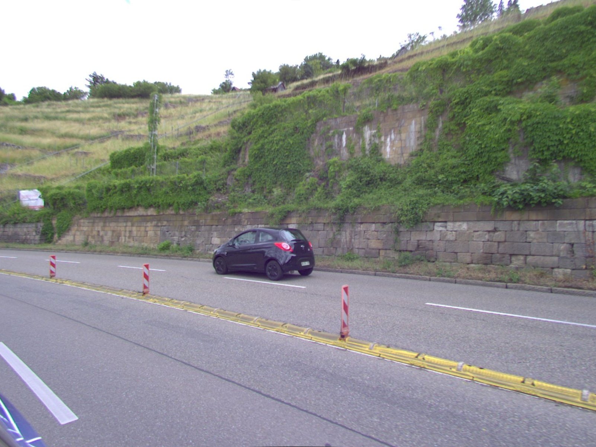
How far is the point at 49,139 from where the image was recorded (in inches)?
2295

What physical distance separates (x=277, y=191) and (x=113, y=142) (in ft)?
152

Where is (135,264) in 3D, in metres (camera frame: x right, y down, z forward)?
(-7.26, 1.78, 16.59)

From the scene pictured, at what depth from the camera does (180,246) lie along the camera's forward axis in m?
18.4

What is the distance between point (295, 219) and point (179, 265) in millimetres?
5771

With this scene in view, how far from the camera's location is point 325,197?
1457cm

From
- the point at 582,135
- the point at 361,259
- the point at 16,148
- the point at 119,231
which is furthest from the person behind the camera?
the point at 16,148

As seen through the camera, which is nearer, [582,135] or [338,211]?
[582,135]

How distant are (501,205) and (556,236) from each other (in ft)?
4.69

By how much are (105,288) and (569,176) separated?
1256 centimetres

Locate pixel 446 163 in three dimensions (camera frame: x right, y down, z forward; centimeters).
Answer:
(472, -185, 1178)

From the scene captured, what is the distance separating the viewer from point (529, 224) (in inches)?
371

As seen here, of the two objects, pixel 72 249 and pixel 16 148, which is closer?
pixel 72 249

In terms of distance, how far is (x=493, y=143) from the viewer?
1057 cm

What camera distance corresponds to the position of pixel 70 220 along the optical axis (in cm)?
2510

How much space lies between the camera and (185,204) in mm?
18755

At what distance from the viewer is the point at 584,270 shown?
8609 mm

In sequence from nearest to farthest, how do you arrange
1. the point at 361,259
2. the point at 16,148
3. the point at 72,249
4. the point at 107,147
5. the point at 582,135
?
the point at 582,135, the point at 361,259, the point at 72,249, the point at 107,147, the point at 16,148

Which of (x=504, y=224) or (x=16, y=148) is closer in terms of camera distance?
(x=504, y=224)

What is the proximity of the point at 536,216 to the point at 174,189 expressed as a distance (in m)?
16.3

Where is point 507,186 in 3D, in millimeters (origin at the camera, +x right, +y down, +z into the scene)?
(5456, -937, 9663)

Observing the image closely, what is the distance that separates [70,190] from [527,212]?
1096 inches

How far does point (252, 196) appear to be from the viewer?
17.5 metres
